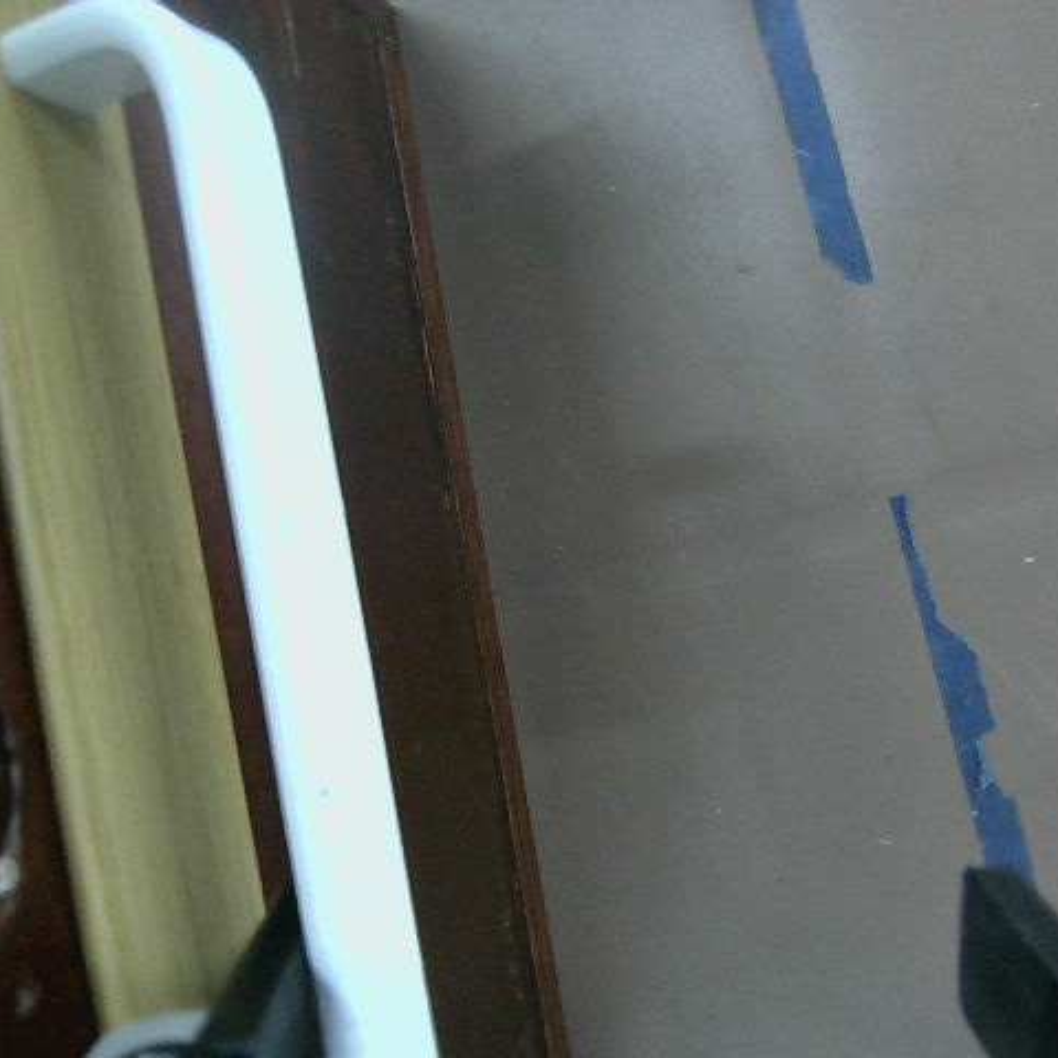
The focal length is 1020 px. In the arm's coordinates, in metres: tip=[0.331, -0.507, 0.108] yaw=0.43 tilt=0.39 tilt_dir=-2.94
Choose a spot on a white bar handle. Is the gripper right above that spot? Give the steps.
White bar handle: pixel (276, 486)
Going straight down, the gripper lands at: (774, 751)
Gap right in the picture ~ -0.026 m
Gap up in the picture ~ 0.065 m
Picture right, in the arm's axes = (cos(yaw), sin(yaw)) = (cos(0.43), sin(0.43)) = (0.909, 0.417)
Picture up, in the arm's axes = (-sin(yaw), cos(yaw)) = (-0.417, 0.909)
Move = gap right * picture right + gap up * picture up = -0.026 * (0.909, 0.417) + 0.065 * (-0.417, 0.909) = (-0.051, 0.048) m
New position = tip + move = (0.331, -0.507) + (-0.051, 0.048) = (0.280, -0.459) m
Length of the move = sqrt((-0.051)**2 + 0.048**2) = 0.070 m
Lined up (within 0.02 m)? 0.070 >= 0.02, so no
